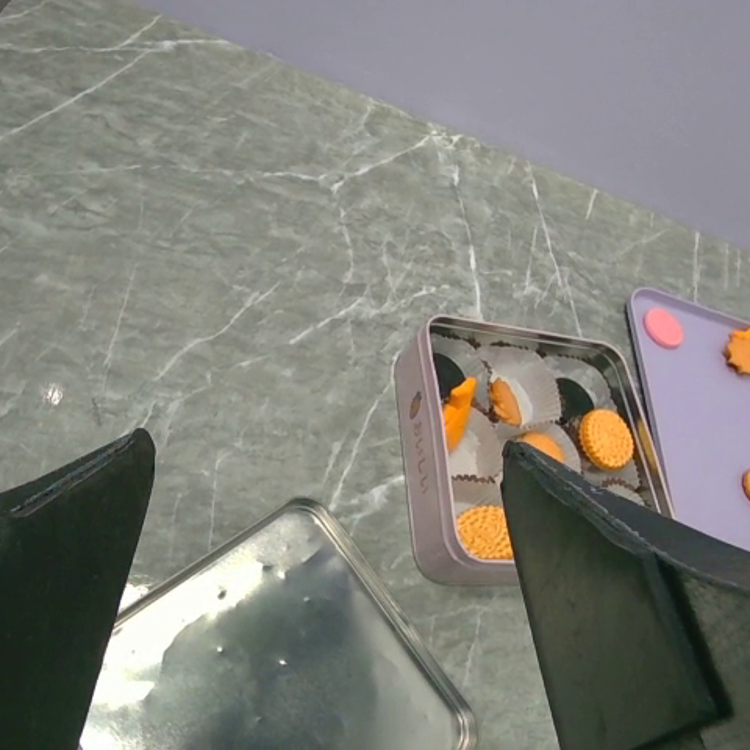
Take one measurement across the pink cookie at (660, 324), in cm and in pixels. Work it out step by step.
Real span ≈ 4.6 cm
Edges: (647, 311), (680, 344)
Span in pixels = sqrt((680 - 647)^2 + (344 - 311)^2) = 47 px
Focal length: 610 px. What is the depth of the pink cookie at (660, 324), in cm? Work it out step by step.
Depth = focal length * real span / span in pixels = 610 * 4.6 / 47 = 59.7 cm
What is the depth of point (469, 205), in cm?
61.7
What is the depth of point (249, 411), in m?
0.42
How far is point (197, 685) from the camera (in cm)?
33.2
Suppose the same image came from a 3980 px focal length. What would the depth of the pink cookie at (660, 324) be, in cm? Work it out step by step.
Depth = focal length * real span / span in pixels = 3980 * 4.6 / 47 = 389.5 cm
